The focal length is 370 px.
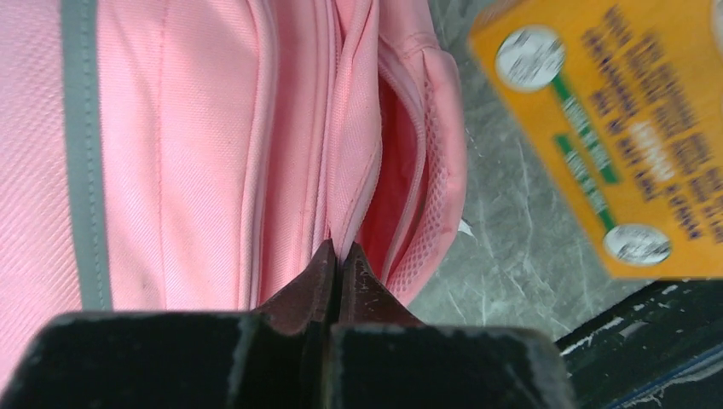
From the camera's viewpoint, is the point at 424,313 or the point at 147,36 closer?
the point at 147,36

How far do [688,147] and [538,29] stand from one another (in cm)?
6.3

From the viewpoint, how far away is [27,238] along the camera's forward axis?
194mm

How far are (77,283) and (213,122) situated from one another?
4.61 inches

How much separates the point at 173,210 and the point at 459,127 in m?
0.149

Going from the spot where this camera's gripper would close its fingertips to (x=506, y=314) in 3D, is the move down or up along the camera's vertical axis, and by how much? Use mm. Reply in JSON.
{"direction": "down", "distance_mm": 57}

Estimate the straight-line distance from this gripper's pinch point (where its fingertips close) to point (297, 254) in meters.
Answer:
0.037

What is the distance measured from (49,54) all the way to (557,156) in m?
0.256

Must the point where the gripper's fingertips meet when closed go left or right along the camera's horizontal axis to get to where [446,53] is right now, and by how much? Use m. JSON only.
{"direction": "right", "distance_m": 0.043}

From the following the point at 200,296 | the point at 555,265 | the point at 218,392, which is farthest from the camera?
the point at 555,265

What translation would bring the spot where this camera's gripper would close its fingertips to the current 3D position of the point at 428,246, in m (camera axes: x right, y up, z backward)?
(0.037, 0.000, -0.016)

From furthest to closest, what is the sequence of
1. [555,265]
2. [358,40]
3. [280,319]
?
[555,265] > [358,40] > [280,319]

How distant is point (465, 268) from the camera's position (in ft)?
0.797

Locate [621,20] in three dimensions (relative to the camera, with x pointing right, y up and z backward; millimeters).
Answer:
(80, 57, -111)

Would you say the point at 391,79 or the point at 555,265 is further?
the point at 555,265

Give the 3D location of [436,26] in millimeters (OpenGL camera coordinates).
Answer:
(42, 98, -200)

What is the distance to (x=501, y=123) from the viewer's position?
8.44 inches

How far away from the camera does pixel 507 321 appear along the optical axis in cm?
25.3

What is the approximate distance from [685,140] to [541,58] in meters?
0.054

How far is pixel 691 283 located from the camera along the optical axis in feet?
0.780

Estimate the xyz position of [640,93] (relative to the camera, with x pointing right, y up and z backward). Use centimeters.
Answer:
(9.2, 3.7, -12.0)

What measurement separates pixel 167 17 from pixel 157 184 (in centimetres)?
8.6

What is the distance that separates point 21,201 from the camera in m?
0.193

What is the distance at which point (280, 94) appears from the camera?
0.179 metres

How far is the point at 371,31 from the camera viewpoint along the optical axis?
0.148m

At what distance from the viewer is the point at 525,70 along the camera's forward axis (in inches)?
5.42

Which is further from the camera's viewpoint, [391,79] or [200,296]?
[200,296]
